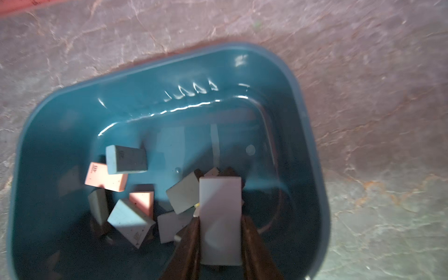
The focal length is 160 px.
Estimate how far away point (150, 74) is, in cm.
13.6
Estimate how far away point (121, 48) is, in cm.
22.4
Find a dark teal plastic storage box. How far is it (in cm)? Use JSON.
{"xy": [210, 107], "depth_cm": 18.0}
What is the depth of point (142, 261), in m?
0.143
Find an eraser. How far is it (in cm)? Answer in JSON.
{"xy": [126, 160], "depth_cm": 15.7}
